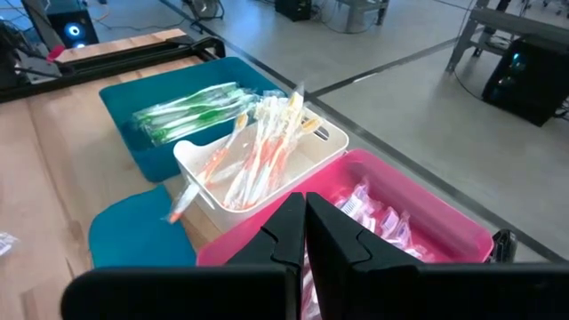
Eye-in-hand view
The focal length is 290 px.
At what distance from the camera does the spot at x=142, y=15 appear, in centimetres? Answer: 308.7 centimetres
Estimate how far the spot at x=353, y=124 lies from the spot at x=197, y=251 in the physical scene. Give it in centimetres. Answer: 175.5 centimetres
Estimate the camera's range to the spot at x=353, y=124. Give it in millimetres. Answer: 1964 millimetres
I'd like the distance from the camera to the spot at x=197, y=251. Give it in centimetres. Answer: 33.9 centimetres
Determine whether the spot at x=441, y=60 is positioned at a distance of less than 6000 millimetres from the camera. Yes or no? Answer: yes
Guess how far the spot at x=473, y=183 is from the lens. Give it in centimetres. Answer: 163.7 centimetres
